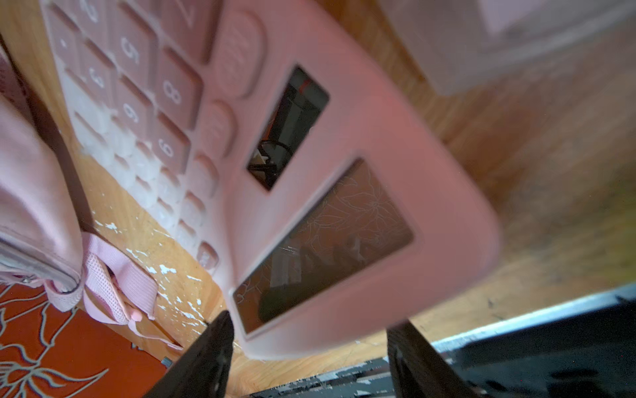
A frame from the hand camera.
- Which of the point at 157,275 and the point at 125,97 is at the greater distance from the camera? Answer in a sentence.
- I'd go with the point at 157,275.
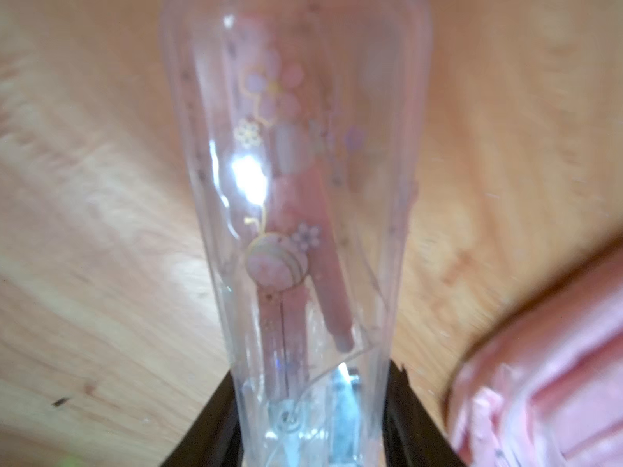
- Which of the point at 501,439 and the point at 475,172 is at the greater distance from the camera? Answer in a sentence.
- I'd go with the point at 501,439.
